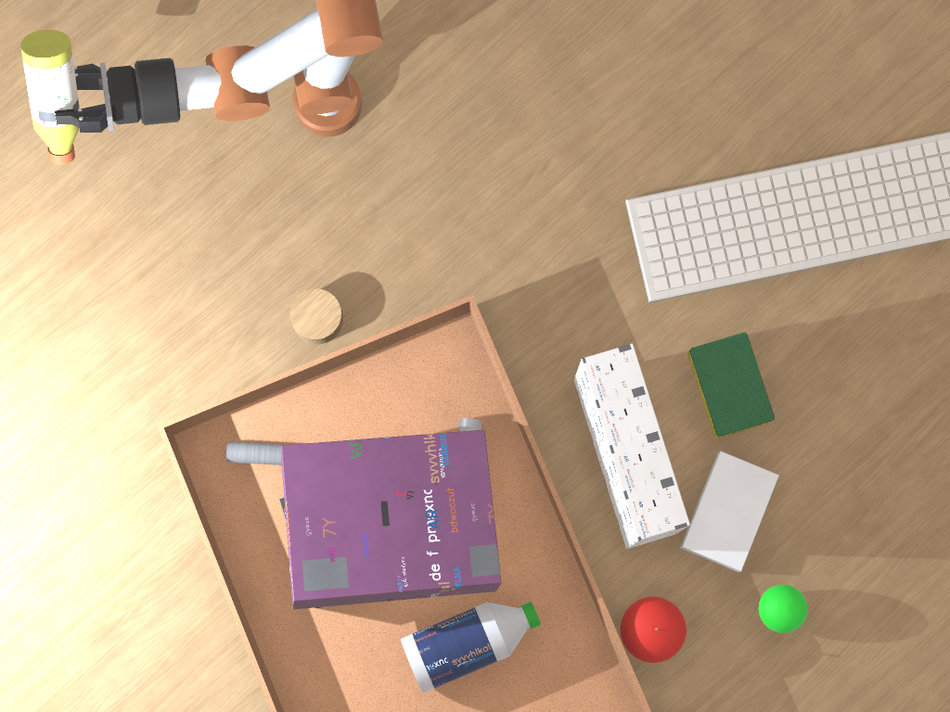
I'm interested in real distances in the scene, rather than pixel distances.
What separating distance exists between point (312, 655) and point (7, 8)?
2.925ft

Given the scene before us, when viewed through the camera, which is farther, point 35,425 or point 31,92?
point 35,425

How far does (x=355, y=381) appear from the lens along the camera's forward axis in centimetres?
228.8

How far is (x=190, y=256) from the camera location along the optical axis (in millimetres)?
2316

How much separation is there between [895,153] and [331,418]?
762 millimetres

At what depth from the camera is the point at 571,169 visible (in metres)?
2.332

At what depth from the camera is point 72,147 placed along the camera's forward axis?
7.165 feet

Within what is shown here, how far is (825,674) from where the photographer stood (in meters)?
2.236

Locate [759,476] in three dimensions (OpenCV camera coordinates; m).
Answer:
(0.338, 0.143, 2.245)

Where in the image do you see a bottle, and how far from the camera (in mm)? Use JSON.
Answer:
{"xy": [467, 642], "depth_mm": 2172}

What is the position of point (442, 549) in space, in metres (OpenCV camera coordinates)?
(-0.036, 0.218, 2.133)

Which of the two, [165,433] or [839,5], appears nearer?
[165,433]

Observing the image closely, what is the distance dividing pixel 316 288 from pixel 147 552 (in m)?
0.374

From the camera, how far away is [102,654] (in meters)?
2.241

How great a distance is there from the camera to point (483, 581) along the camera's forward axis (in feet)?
6.978

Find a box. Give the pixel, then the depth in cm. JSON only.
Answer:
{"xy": [390, 519], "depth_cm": 213.6}

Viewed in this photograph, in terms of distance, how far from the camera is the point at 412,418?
89.81 inches

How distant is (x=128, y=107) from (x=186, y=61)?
0.831ft

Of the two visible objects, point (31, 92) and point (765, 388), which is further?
point (765, 388)
